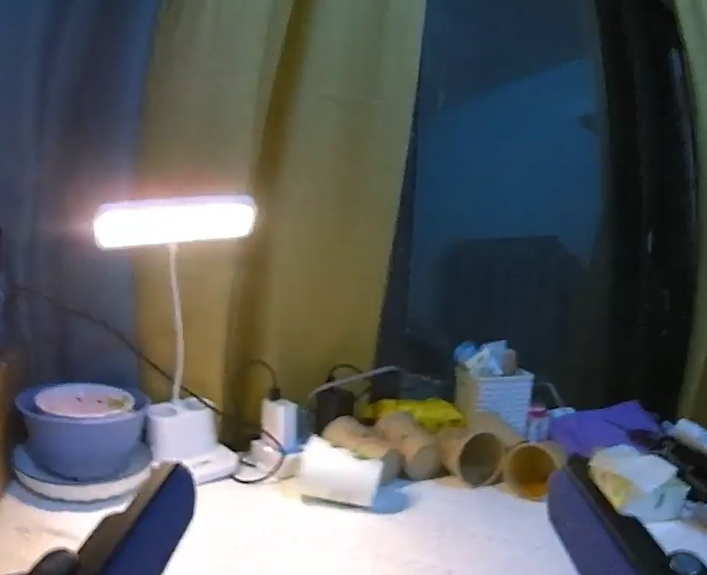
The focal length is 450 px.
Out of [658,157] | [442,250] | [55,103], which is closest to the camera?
[55,103]

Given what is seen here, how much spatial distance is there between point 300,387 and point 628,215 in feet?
3.45

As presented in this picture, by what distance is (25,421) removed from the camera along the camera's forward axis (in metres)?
0.36

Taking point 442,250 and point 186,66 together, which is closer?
point 186,66

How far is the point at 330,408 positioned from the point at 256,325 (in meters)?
0.15

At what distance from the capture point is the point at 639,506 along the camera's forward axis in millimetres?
371

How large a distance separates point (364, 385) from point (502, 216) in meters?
0.49

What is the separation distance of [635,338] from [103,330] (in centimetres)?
122.2

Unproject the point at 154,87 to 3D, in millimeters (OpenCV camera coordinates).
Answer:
(-250, -261, 492)

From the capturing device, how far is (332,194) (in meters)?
0.61

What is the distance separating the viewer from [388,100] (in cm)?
62.3

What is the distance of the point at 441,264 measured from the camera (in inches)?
31.82

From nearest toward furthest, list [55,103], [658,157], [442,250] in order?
1. [55,103]
2. [442,250]
3. [658,157]

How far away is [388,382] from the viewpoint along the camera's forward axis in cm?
70.8

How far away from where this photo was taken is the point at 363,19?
604mm

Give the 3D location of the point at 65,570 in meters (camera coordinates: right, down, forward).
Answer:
(-0.054, 0.049, 0.058)

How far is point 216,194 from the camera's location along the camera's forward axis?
0.53 metres

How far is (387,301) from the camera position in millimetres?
732

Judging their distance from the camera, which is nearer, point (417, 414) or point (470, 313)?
point (417, 414)

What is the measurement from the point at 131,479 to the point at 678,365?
1.25m

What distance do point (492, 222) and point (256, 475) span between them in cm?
66.2

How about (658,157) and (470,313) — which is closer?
(470,313)

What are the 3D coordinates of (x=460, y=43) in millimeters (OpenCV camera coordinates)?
(236, -566, 905)
